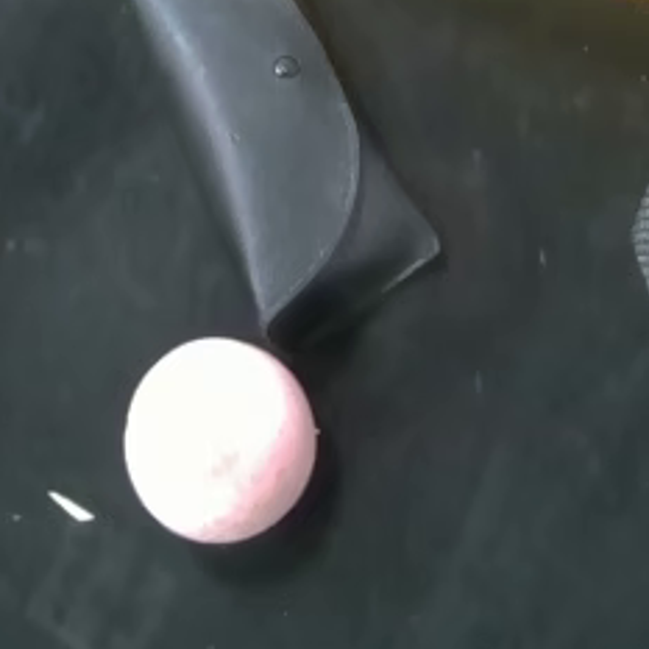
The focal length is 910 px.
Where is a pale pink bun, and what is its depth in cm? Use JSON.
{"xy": [221, 441], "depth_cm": 29.8}
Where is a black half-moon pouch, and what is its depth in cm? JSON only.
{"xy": [260, 140], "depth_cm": 32.9}
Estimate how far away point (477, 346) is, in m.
0.32
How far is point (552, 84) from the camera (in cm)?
33.3
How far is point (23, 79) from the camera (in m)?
0.42
